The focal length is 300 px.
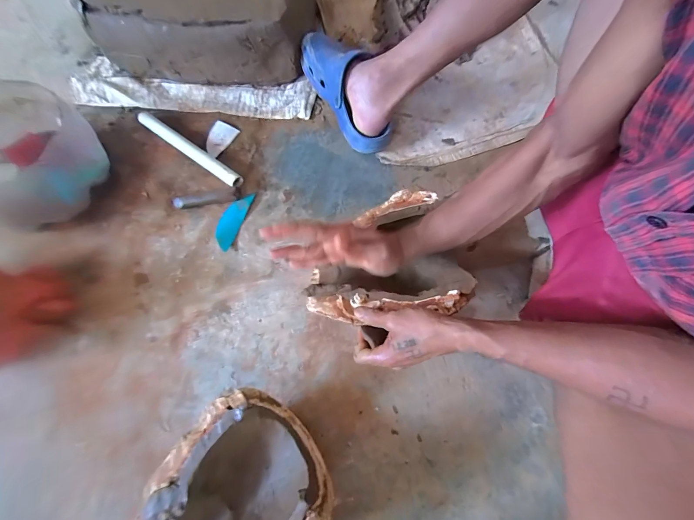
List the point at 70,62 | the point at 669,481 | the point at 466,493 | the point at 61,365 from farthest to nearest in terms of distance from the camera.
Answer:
1. the point at 70,62
2. the point at 61,365
3. the point at 466,493
4. the point at 669,481

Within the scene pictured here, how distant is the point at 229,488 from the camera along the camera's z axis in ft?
1.214

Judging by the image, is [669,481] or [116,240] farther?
[116,240]

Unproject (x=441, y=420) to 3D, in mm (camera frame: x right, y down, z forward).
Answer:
(135, 230, 430)

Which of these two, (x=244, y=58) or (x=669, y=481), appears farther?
(x=244, y=58)

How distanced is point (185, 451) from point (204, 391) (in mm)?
99

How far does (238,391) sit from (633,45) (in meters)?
0.491

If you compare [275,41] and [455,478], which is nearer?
[455,478]

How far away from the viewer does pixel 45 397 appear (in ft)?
1.457

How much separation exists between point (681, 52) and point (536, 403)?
41.9 centimetres

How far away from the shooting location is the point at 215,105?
630mm

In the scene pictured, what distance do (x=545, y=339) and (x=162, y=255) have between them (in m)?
0.572

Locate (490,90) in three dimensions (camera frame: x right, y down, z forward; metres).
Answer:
(0.297, -0.352, 0.621)

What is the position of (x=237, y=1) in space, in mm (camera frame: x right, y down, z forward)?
(-209, -494, 572)

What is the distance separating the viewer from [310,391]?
0.447m

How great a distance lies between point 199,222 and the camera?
1.784 ft

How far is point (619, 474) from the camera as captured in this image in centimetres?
27.1

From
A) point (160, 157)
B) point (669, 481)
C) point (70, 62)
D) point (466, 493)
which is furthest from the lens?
point (70, 62)

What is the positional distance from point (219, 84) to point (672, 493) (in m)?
0.874

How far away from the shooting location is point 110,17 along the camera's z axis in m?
0.540

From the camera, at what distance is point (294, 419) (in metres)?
0.402

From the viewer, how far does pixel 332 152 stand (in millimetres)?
587

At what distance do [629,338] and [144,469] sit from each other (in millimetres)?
597
